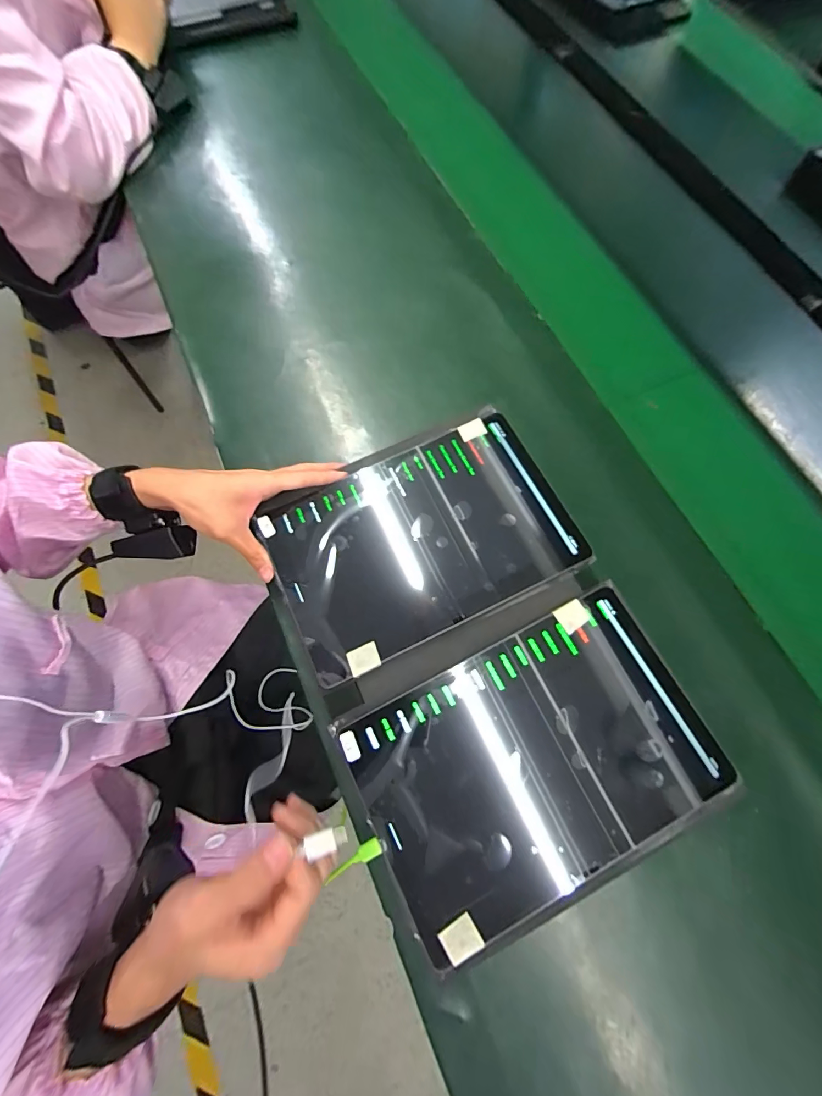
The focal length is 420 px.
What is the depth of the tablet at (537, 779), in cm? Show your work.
Opposite edges: (387, 865), (688, 700)
Actual span ~ 25.2 cm
Span in pixels = sqrt((688 - 387)**2 + (865 - 700)**2) = 343 px
Depth = focal length * actual span / span in pixels = 420 * 25.2 / 343 = 30.9 cm
